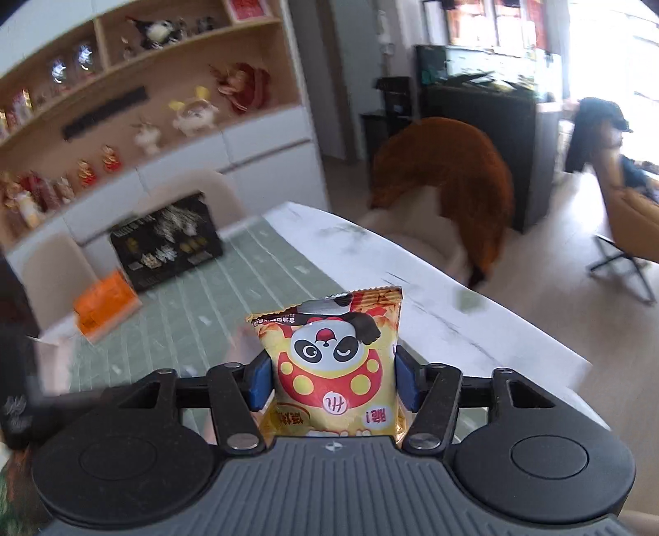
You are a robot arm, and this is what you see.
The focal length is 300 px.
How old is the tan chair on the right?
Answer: The photo can't tell me how old that chair is.
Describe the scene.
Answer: A black gripper is in the foreground of a room with a white table that has a green cloth on it. Shelves of small ornaments stand to the left, and chairs and a glass tank on a dark stand are farther back. Bright light comes in from the right.
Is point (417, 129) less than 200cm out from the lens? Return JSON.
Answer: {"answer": true}
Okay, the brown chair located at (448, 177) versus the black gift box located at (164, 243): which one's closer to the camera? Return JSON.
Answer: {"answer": "black gift box"}
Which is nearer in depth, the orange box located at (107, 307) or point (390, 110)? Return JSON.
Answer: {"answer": "orange box located at (107, 307)"}
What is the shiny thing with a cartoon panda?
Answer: It is a small sealed packet, mostly red and gold.
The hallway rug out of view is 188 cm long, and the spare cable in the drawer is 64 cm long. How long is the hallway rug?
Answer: 188 cm
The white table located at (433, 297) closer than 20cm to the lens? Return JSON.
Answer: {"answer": false}
